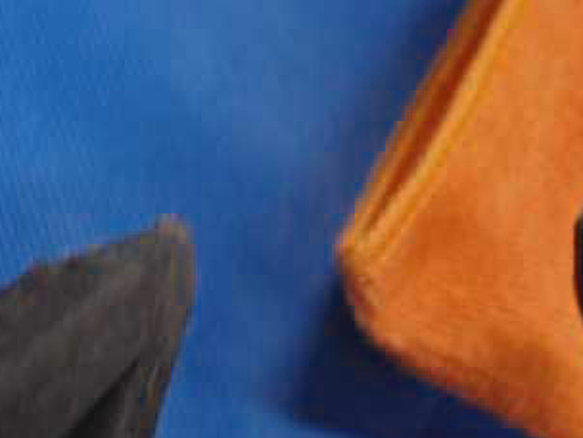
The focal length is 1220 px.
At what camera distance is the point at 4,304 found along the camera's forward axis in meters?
0.109

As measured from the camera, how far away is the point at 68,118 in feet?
0.673

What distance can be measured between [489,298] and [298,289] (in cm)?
3.0

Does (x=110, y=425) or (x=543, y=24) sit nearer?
(x=110, y=425)

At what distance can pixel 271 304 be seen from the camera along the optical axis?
19.4cm

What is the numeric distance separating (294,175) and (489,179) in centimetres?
3.2

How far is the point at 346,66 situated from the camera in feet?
0.686

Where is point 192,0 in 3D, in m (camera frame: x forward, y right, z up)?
(0.213, -0.017, 0.038)

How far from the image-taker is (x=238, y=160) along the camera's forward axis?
20.2 cm

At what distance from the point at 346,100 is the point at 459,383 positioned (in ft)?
0.175

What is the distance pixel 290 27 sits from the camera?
21.2 centimetres

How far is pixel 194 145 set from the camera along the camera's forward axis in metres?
0.203

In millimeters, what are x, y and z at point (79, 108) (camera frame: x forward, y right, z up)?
(206, -35, 18)

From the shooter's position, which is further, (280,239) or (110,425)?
(280,239)

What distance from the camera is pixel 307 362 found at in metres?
0.190

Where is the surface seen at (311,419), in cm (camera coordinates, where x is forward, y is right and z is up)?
(18.7, 0.3, -3.1)

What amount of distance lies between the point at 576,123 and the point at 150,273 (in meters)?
0.097

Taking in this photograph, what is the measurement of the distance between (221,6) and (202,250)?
45 mm

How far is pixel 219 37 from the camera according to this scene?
0.211 m

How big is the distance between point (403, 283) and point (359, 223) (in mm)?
12
